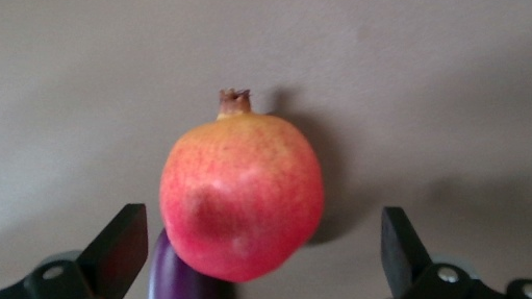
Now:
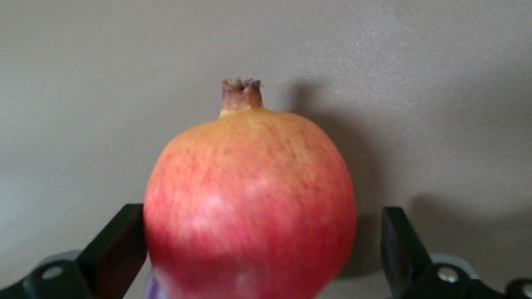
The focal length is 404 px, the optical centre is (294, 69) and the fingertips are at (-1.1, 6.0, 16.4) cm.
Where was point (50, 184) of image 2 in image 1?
[58, 170]
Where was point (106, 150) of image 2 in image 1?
[111, 140]
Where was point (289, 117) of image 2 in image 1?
[272, 120]
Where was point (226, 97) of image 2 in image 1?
[223, 104]
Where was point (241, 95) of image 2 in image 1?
[234, 102]
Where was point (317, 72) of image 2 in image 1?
[294, 81]
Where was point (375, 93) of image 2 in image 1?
[341, 99]
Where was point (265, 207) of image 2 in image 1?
[254, 190]
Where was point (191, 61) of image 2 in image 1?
[188, 68]
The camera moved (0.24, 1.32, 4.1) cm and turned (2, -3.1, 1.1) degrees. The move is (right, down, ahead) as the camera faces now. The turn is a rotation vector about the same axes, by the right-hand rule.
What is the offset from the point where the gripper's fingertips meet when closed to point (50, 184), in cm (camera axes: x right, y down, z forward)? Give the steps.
Same point in image 1: (58, 170)
Lens distortion: small
With the camera's turn undone = (58, 170) rotated by (-2, 3.1, -1.1) degrees = (86, 186)
Parallax in x = 86 − 50 = 36 px
Pixels from centre = 86 − 294 = -208 px
Depth = (focal length × move right − pixels from centre × move ahead) / parallax = (404 × 0.24 − (-208) × 4.1) / 36 = (96.96 − (-852.8)) / 36 = 949.76 / 36 = 26.4 cm
Right of the camera ≈ -16.1 cm
Down from the camera ≈ 7.6 cm
From the fingertips = (right, down, depth) − fingertips = (-16.1, 7.6, 26.4) − (-1.1, 6.0, 16.4) = (-15.0, 1.6, 10.0) cm
Would the fingertips close on that exact spot? no
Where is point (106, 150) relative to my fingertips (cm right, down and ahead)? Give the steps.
Same point in image 1: (111, 140)
Lens distortion: small
With the camera's turn undone = (111, 140) rotated by (-2, 3.1, -1.1) degrees = (137, 156)
Parallax in x = 137 − 106 = 31 px
Pixels from centre = 137 − 294 = -157 px
Depth = (focal length × move right − pixels from centre × move ahead) / parallax = (404 × 0.24 − (-157) × 4.1) / 31 = (96.96 − (-643.7)) / 31 = 740.66 / 31 = 23.9 cm
Right of the camera = (x − centre x) × depth / focal length = (106 − 294) × 23.9 / 404 = -11.1 cm
Down from the camera = (y − centre y) × depth / focal length = (150 − 69) × 23.9 / 404 = 4.8 cm
From the fingertips = (right, down, depth) − fingertips = (-11.1, 4.8, 23.9) − (-1.1, 6.0, 16.4) = (-10.0, -1.2, 7.5) cm
Would the fingertips close on that exact spot? no
